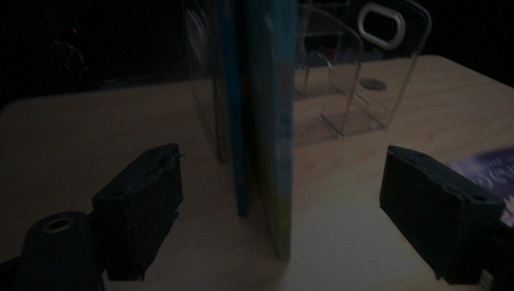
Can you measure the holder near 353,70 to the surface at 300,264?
approximately 213 mm
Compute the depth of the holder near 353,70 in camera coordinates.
approximately 306 mm
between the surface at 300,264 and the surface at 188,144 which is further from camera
the surface at 188,144
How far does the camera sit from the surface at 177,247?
approximately 223 mm
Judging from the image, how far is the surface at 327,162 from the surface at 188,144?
approximately 163 mm
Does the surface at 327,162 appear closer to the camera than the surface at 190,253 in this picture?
no
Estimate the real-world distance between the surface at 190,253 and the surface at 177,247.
approximately 12 mm
